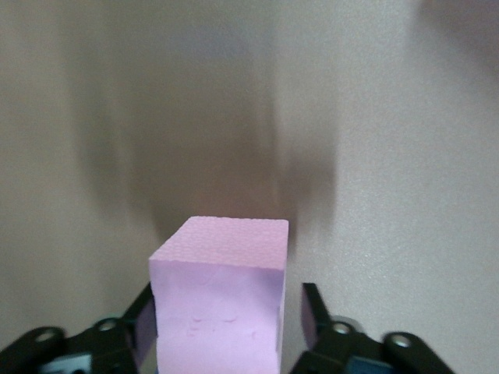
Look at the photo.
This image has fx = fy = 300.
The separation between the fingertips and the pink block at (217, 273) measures 4.9cm.
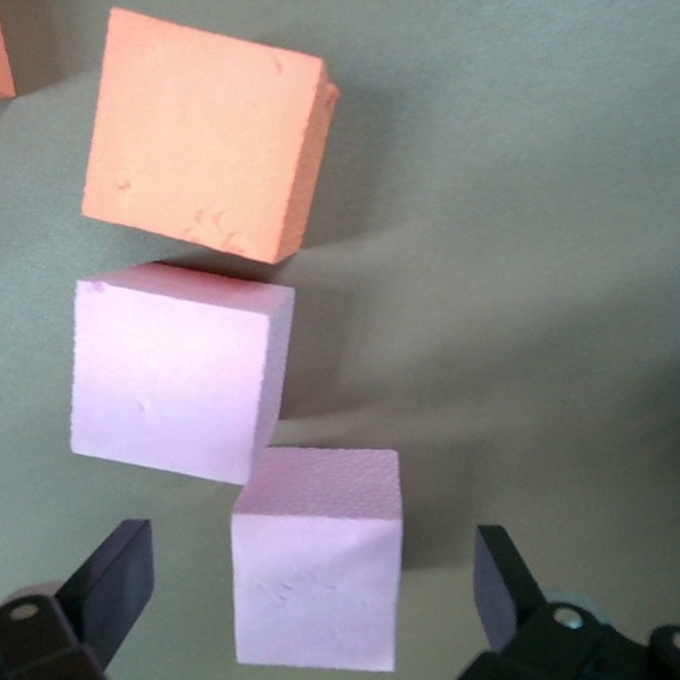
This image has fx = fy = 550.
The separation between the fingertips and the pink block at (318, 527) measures 2.3cm.
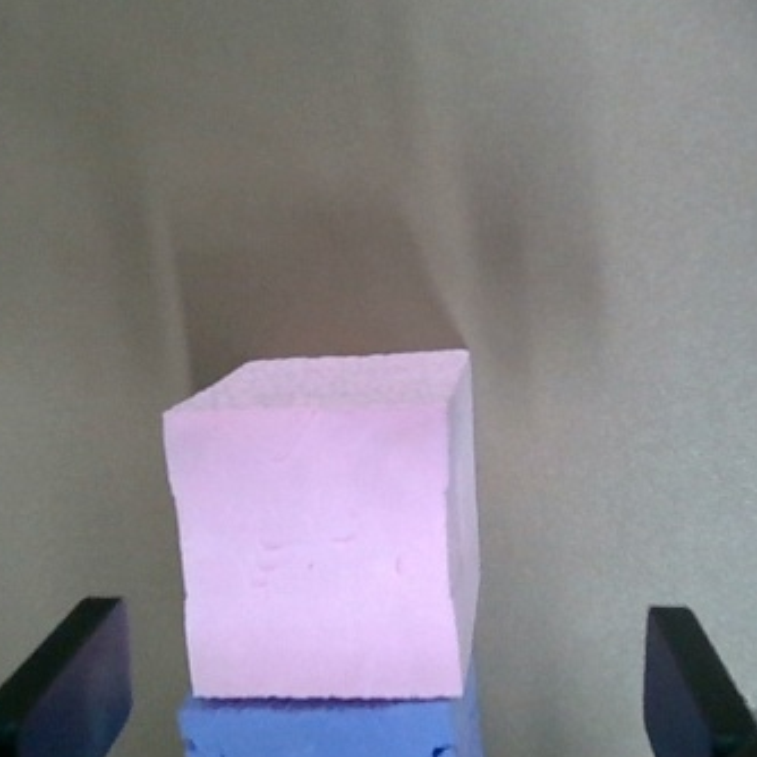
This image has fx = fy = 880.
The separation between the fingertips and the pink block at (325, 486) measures 3.4cm.
